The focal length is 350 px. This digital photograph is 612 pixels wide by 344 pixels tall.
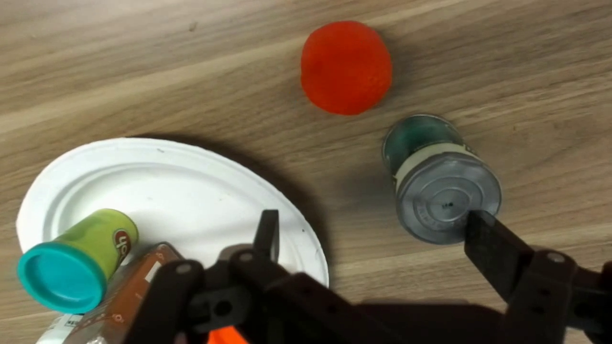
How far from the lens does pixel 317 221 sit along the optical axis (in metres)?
0.243

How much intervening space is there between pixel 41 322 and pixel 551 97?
0.431 m

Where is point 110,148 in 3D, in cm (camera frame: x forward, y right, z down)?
(20.5, -11.5, -1.5)

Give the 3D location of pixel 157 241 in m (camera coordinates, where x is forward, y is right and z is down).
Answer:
(0.262, -0.112, 0.051)

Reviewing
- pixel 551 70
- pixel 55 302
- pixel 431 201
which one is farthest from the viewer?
pixel 55 302

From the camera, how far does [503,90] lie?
19.3 cm

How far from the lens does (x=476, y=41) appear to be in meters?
0.183

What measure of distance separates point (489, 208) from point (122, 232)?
0.744ft

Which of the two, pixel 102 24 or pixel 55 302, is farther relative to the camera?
pixel 55 302

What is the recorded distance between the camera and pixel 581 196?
21.8cm

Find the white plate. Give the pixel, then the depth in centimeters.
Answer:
[191,191], 23.8 centimeters

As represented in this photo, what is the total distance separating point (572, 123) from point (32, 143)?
33.4 cm

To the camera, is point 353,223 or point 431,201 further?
point 353,223

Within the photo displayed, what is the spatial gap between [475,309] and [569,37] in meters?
0.162

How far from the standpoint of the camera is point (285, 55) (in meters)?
0.195

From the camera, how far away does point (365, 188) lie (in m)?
0.228

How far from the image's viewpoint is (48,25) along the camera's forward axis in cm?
19.8

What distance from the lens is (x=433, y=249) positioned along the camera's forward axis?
245mm
